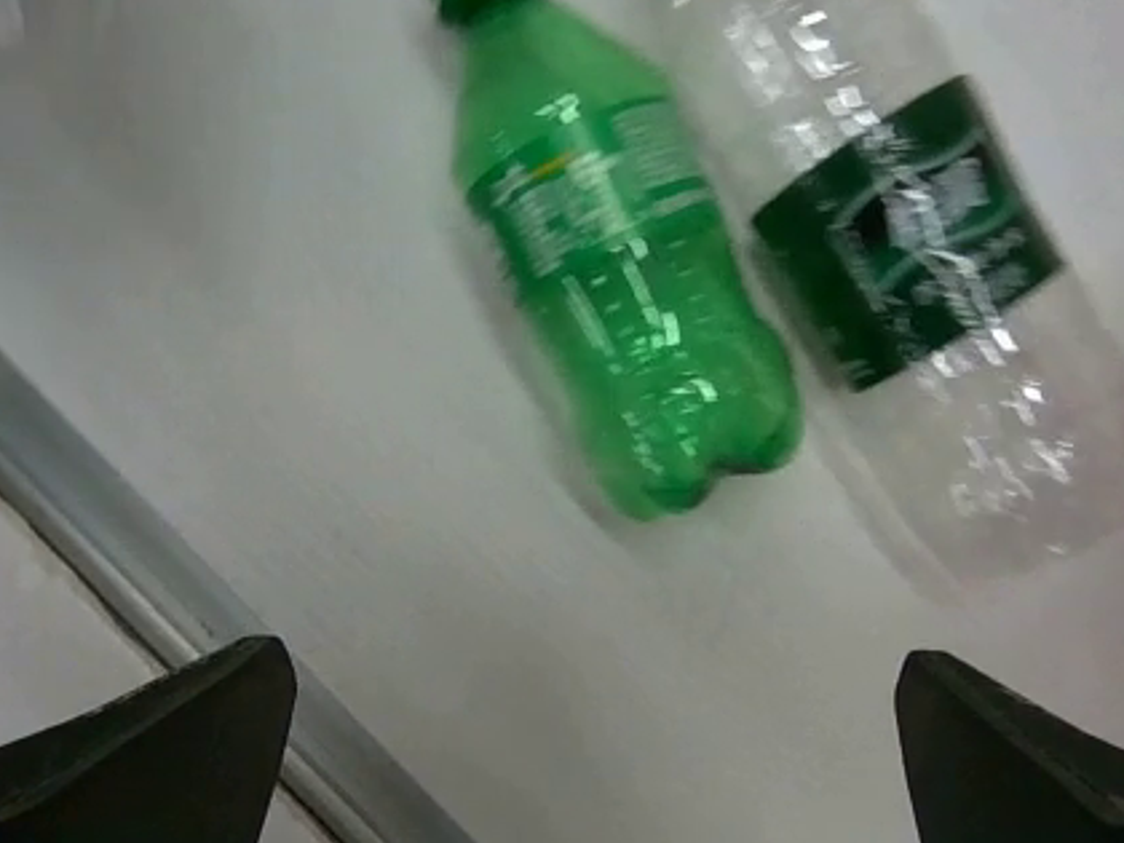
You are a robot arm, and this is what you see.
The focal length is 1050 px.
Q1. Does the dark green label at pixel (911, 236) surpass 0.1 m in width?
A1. no

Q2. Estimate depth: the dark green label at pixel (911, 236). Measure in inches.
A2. 9.8 in.

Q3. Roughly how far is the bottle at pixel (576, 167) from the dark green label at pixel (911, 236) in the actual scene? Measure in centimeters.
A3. That's roughly 8.2 cm.

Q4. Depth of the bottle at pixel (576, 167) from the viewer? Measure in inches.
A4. 9.9 in.

